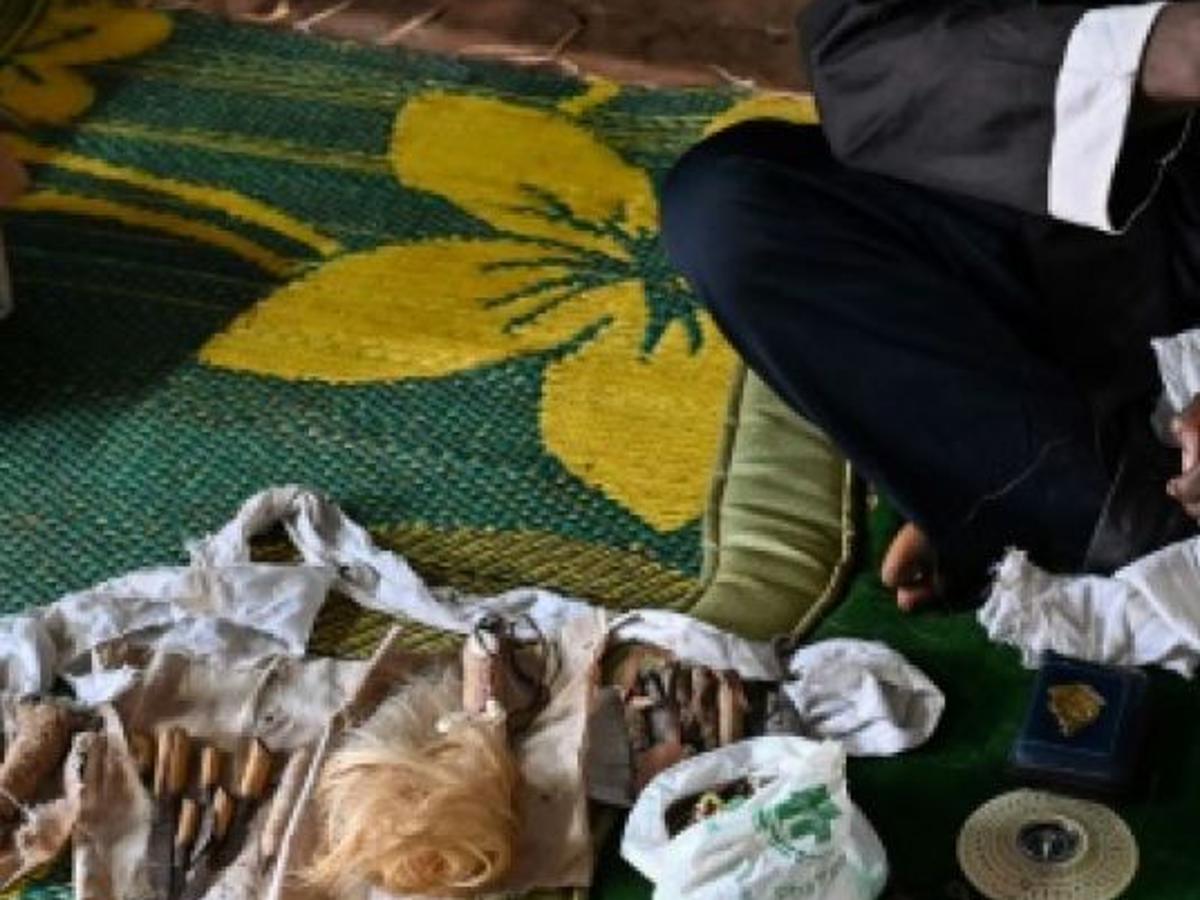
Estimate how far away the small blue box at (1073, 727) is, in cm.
221.3
